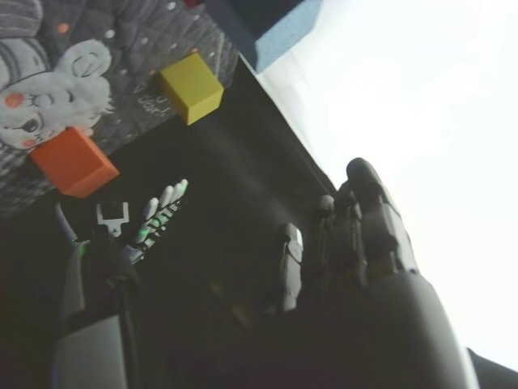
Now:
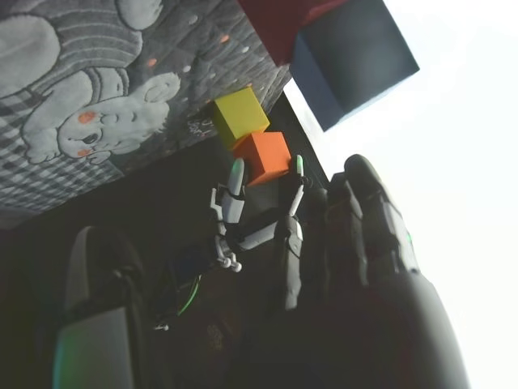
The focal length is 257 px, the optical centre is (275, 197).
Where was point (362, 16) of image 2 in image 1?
out of view
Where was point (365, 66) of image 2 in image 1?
out of view
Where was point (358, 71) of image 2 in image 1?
out of view
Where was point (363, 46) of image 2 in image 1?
out of view
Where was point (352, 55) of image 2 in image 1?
out of view
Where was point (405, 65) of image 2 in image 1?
out of view
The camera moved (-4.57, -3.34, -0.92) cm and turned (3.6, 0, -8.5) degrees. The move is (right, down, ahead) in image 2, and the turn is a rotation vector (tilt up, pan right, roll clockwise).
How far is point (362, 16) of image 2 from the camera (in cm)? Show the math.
Match in image 1: out of view, so can't triangulate
Depth by eye ~ 15.7 cm
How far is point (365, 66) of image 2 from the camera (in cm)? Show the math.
Match in image 1: out of view, so can't triangulate
Depth by eye ~ 15.8 cm
